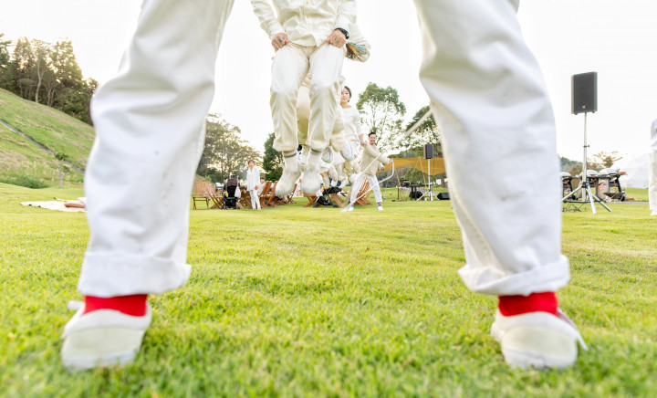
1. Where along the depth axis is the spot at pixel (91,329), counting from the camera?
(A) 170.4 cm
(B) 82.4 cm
B
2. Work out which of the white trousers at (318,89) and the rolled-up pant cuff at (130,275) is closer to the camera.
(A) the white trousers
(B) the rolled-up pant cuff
B
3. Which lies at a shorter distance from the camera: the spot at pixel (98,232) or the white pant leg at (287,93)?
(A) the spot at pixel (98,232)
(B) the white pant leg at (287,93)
A
